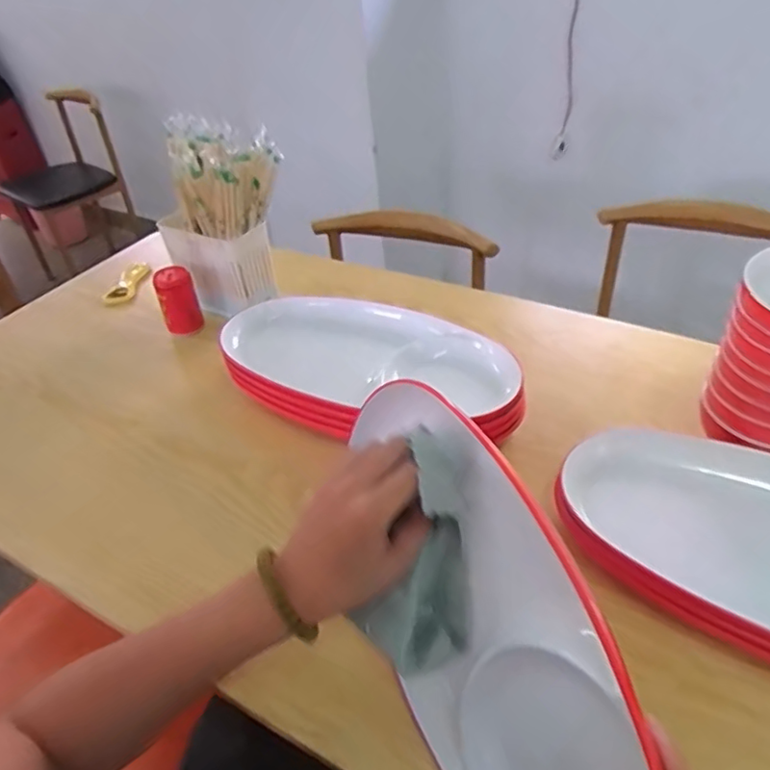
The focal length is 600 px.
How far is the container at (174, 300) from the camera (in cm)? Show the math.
Edge pixels: (168, 266), (189, 334)
Physical size ≈ 9.4 cm
Size in pixels = √((189 - 168)² + (334 - 266)²) = 71 px
Distance = focal length × physical size / size in pixels = 600 × 9.4 / 71 = 79.4 cm
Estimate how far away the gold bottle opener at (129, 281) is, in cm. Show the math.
Edge pixels: (146, 263), (111, 305)
Physical size ≈ 8.3 cm
Size in pixels = √((146 - 111)² + (305 - 263)²) = 55 px
Distance = focal length × physical size / size in pixels = 600 × 8.3 / 55 = 90.5 cm
